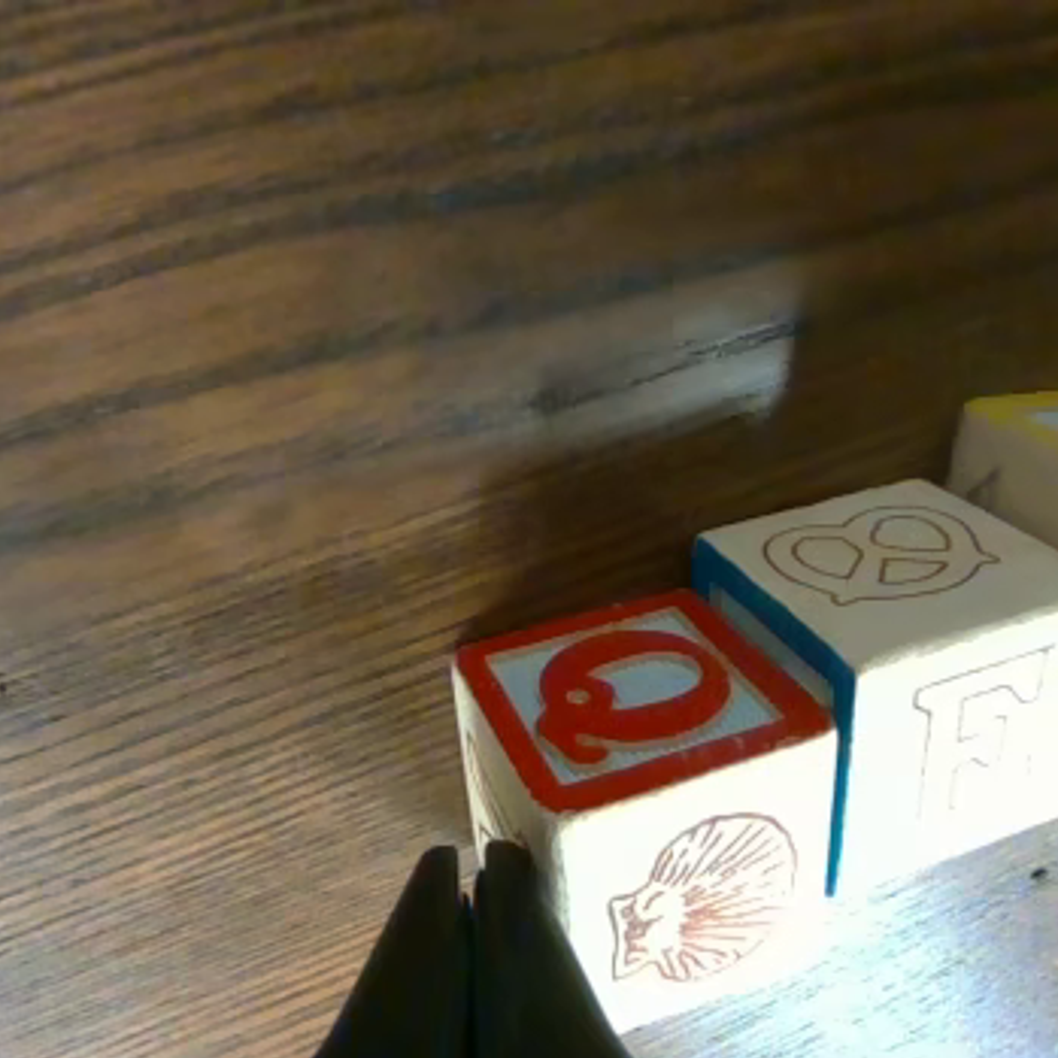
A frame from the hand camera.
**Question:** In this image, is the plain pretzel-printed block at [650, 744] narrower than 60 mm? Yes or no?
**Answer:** yes

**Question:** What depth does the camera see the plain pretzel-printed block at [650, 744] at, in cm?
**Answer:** ~9.1 cm

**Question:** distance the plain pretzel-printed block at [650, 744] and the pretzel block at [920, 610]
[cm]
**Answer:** ~3.0 cm

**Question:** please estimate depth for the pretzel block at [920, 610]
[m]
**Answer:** ~0.095 m

